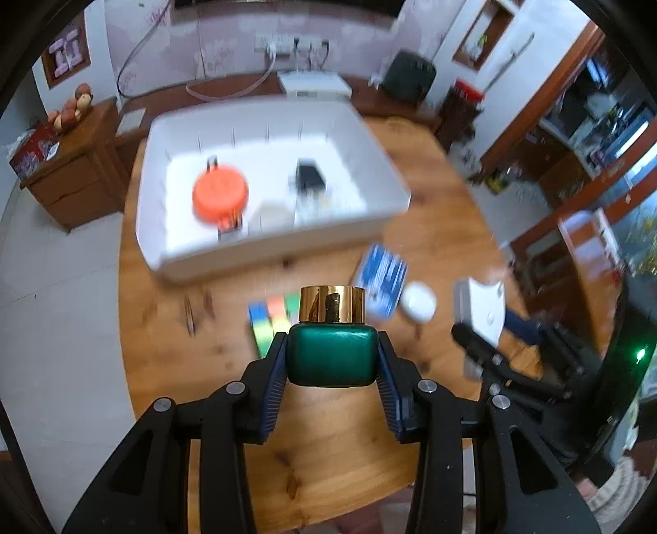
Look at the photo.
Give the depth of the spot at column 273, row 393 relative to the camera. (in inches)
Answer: 3.2
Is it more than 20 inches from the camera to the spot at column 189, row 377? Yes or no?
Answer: no
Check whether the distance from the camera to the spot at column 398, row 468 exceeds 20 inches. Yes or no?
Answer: no
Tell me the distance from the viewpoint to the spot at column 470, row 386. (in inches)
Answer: 12.1
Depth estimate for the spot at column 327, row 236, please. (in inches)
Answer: 11.2
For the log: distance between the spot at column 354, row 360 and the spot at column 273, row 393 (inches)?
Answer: 1.5
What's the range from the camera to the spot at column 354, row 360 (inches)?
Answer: 4.0
